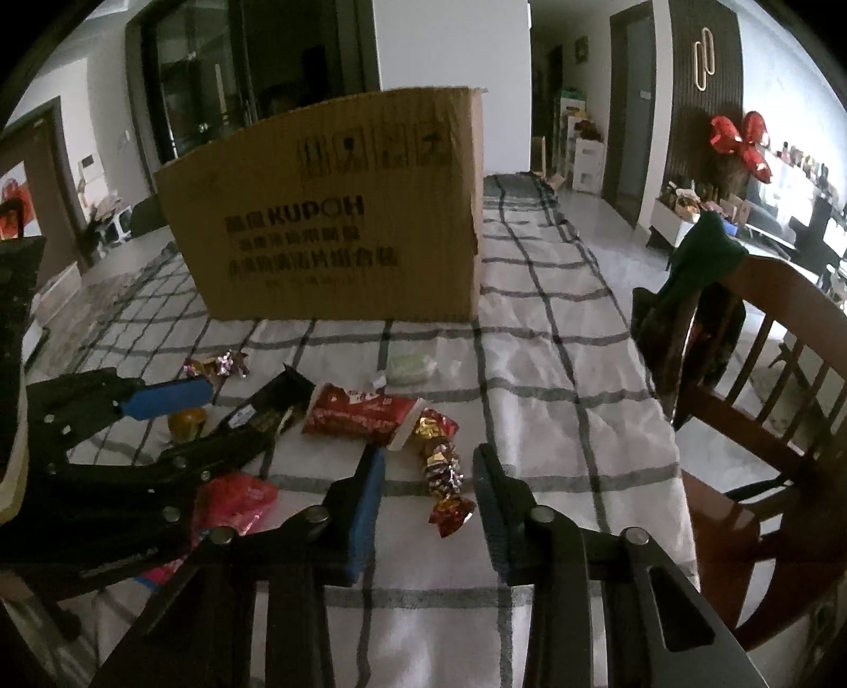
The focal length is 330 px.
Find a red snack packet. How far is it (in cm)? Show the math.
Pixel: (371, 416)
Edges: (356, 437), (364, 392)
Apparent size = sqrt((364 - 356)^2 + (437 - 392)^2) = 46 px
Real size: about 2.2 cm
Distance = focal length * real size / apparent size = 330 * 2.2 / 46 = 15.8 cm
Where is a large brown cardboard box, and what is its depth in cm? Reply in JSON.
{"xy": [345, 208], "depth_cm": 16.5}
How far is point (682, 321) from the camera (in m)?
0.25
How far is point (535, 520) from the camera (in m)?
0.07
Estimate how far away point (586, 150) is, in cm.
246.9
